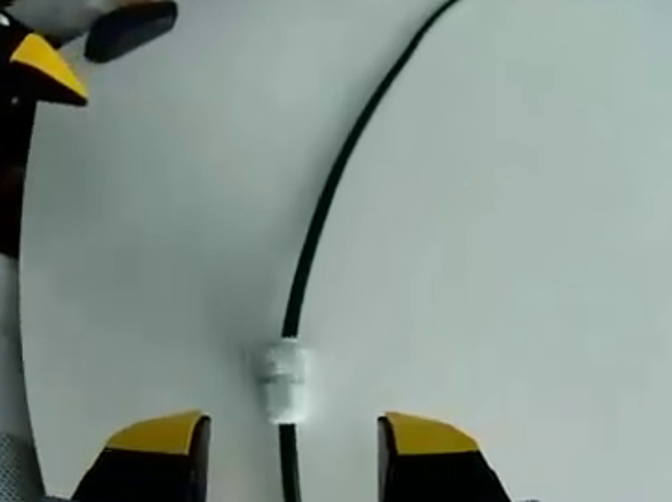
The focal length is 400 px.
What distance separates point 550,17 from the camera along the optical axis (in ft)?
0.905

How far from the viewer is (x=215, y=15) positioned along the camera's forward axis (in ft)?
1.006

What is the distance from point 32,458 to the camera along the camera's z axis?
0.154 metres

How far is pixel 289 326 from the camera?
15.8cm

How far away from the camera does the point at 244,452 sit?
142mm

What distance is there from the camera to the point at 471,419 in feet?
0.467

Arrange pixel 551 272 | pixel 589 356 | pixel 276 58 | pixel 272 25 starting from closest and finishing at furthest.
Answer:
1. pixel 589 356
2. pixel 551 272
3. pixel 276 58
4. pixel 272 25

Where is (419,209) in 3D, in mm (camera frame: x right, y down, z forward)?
(41, -20, 190)

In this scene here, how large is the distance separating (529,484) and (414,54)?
264 mm

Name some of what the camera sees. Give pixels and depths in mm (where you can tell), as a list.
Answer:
- gland (280, 385): 145 mm
- cable (352, 140)

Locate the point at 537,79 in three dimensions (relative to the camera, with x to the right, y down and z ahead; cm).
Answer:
(14.6, -11.7, 23.3)

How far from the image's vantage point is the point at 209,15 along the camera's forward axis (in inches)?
12.12

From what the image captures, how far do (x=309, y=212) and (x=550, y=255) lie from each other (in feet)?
0.400

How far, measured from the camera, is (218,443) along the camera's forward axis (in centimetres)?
14.4

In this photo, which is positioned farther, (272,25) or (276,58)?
(272,25)

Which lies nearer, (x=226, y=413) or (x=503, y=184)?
(x=226, y=413)

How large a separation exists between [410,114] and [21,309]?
0.864 feet

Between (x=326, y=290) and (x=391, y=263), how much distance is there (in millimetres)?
32
